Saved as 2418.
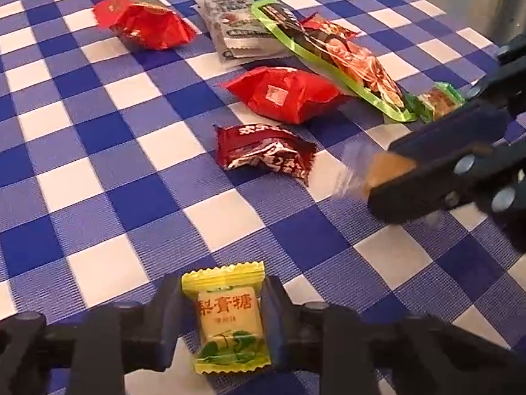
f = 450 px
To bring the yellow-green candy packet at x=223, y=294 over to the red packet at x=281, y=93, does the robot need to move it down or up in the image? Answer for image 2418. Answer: up
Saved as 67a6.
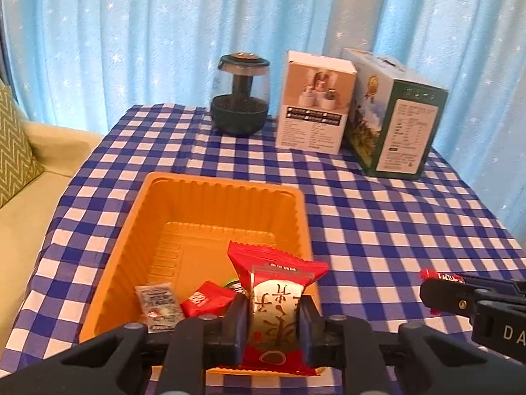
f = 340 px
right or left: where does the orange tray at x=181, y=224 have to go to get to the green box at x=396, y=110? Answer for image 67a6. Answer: right
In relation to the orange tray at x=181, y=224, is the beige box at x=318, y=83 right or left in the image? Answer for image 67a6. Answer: right
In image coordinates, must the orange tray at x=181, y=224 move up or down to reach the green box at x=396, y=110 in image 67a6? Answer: up
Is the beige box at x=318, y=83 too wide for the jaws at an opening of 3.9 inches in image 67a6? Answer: yes
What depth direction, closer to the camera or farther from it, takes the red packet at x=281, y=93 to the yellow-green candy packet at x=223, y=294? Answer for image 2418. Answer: closer
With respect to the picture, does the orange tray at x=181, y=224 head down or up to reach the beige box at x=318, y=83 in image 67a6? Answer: up
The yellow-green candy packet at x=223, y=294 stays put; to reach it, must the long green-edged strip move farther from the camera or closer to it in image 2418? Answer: closer
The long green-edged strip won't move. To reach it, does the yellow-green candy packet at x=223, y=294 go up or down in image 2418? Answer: up
